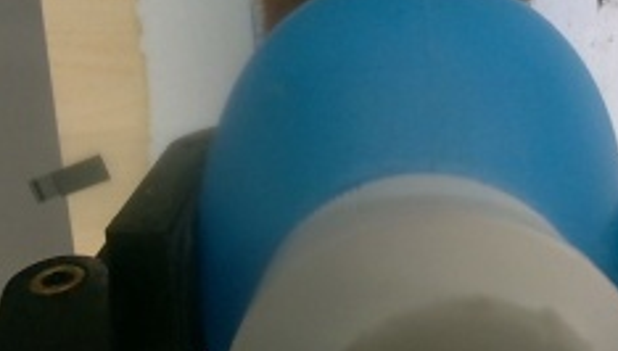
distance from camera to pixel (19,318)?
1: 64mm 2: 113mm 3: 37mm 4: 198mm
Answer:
1
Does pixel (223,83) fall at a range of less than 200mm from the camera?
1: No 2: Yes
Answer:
1
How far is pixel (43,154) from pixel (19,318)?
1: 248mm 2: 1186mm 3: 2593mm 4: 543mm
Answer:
2
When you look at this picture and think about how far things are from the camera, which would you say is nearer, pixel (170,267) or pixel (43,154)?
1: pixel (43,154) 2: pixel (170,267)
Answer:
2
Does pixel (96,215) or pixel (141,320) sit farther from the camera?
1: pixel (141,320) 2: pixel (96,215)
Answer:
2
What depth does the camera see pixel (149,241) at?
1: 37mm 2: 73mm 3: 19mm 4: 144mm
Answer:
2
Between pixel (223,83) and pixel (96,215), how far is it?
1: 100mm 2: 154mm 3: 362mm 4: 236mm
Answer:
2
